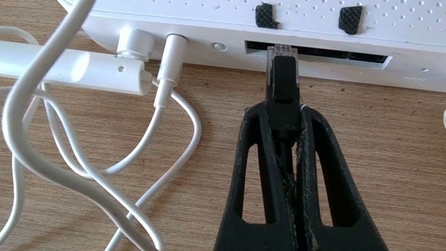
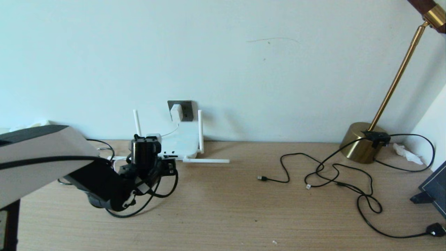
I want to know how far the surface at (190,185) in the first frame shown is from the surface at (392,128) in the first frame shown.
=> 3.5 inches.
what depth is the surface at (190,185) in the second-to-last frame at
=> 6.1 inches.
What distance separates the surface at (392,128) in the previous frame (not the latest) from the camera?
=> 5.9 inches.
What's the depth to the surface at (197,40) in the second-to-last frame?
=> 5.8 inches.
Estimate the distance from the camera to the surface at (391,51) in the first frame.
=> 5.0 inches.
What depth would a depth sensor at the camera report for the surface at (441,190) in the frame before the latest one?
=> 5.5 inches.
